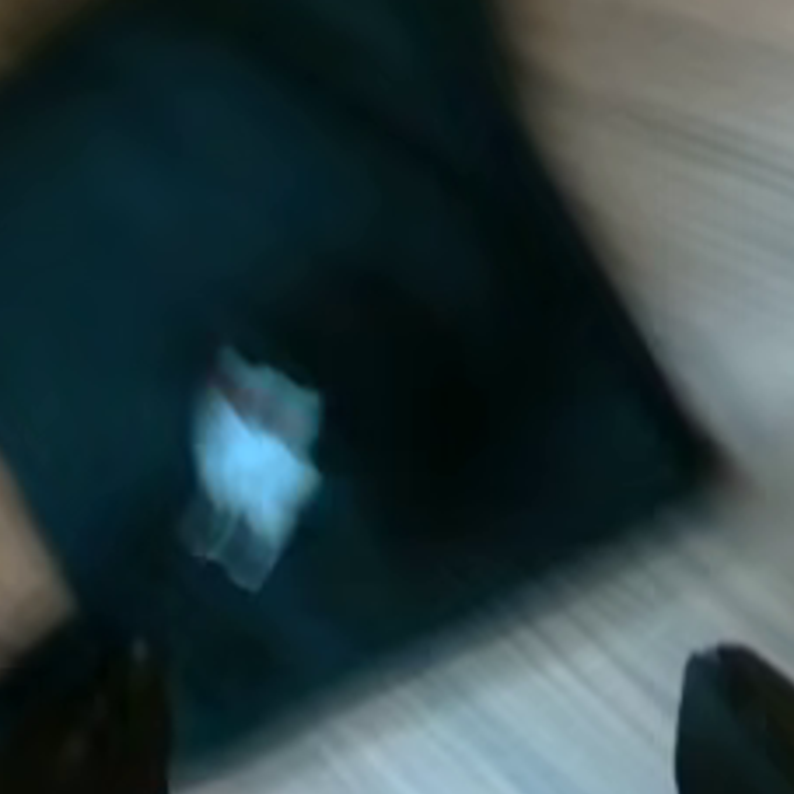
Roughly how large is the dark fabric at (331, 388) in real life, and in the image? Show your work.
Real span ≈ 19.7 cm
Opposite edges: (97, 4), (467, 611)
Span in the image = √((467 − 97)² + (611 − 4)²) = 711 px
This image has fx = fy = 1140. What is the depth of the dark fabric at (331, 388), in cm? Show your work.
Distance from the camera = focal length × real span / span in the image = 1140 × 19.7 / 711 = 31.6 cm
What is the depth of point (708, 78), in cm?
26.6
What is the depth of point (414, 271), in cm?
27.8
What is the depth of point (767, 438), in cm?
25.9
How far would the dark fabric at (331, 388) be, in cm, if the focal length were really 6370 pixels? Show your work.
Distance from the camera = focal length × real span / span in the image = 6370 × 19.7 / 711 = 176.5 cm
